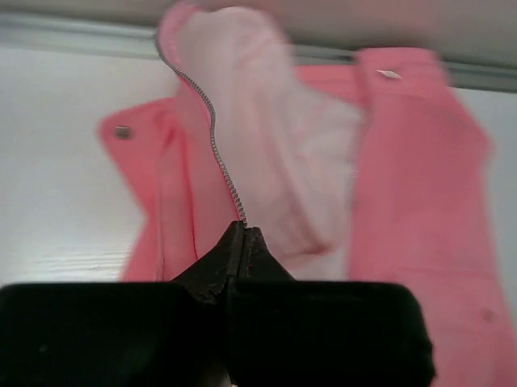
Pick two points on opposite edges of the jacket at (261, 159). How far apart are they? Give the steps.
Real span ≈ 54.5 cm
Opposite edges: (121, 111), (491, 239)
Apparent span = √((491 − 121)² + (239 − 111)²) = 392 px
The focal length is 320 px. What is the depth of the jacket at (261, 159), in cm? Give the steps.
Depth = focal length × real span ÷ apparent span = 320 × 54.5 ÷ 392 = 44.5 cm
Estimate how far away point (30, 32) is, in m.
0.358
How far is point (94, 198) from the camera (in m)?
0.347
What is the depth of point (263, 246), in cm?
11.4
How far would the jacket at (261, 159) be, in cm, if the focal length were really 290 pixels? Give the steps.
Depth = focal length × real span ÷ apparent span = 290 × 54.5 ÷ 392 = 40.3 cm
